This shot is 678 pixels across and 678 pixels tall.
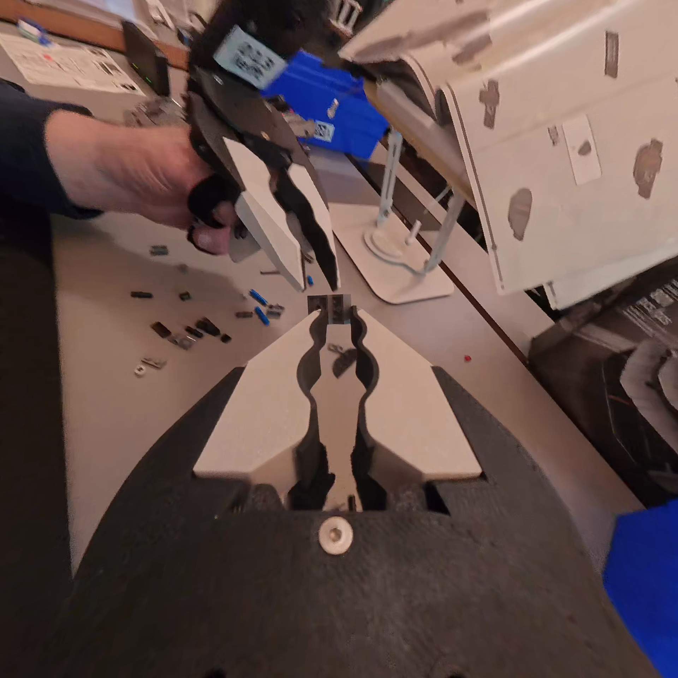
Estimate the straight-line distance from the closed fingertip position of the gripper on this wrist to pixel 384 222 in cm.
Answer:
41.6

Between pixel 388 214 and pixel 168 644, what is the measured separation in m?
0.54

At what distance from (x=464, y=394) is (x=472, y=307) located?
1.389 feet

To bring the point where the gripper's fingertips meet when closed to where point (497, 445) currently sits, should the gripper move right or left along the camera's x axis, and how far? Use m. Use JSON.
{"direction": "right", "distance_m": 0.038}

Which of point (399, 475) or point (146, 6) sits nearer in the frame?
point (399, 475)

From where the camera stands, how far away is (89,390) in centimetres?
21.1

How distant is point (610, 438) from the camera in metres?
0.35

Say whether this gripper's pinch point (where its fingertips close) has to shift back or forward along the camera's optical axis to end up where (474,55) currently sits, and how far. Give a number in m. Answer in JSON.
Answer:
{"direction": "forward", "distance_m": 0.135}

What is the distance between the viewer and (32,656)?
128 mm

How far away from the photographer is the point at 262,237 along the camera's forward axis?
174 mm

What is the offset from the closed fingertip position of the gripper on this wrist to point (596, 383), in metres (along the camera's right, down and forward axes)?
(0.320, 0.071, 0.202)

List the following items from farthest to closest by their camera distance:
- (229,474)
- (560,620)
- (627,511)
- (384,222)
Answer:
1. (384,222)
2. (627,511)
3. (229,474)
4. (560,620)

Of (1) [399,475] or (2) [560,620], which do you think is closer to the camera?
(2) [560,620]

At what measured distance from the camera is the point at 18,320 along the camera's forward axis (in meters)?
0.21

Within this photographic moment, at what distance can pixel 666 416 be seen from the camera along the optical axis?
12.11 inches

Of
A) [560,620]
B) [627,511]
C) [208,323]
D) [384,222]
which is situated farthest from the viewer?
[384,222]

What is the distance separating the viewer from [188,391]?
0.23 m

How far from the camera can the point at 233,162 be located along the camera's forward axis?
17.0cm

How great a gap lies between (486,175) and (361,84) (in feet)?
2.18

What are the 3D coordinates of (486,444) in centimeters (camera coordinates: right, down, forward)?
(3.6, 2.6, 7.0)

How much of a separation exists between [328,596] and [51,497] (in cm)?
21.2

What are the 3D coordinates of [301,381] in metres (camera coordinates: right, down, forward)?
(-0.012, 0.013, 0.089)

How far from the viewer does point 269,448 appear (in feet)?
0.22

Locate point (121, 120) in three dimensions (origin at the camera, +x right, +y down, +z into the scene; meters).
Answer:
(-0.325, -0.327, 0.425)

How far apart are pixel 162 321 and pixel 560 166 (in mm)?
378

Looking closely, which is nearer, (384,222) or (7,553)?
(7,553)

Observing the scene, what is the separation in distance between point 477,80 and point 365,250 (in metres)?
0.23
